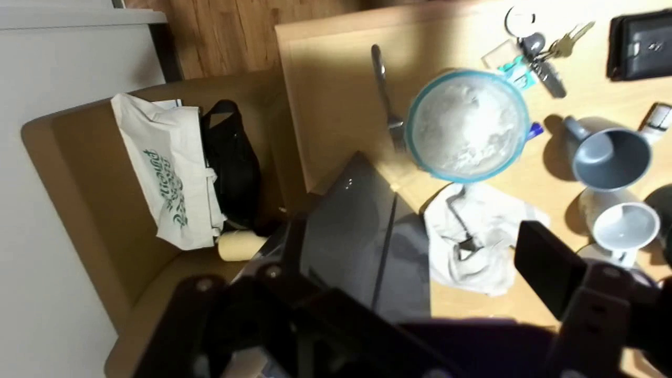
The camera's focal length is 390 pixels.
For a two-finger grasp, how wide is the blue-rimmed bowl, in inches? 6.4
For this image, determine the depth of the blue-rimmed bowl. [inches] 21.0
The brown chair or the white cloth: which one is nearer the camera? white cloth
